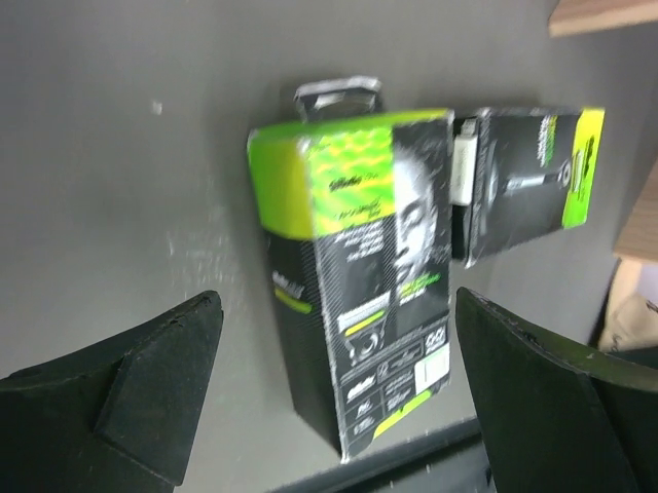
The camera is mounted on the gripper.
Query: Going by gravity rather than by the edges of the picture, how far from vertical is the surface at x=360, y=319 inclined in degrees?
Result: 89
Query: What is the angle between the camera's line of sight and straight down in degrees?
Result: 40
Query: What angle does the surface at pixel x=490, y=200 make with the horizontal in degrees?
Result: 3
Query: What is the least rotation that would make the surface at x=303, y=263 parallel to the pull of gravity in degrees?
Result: 9
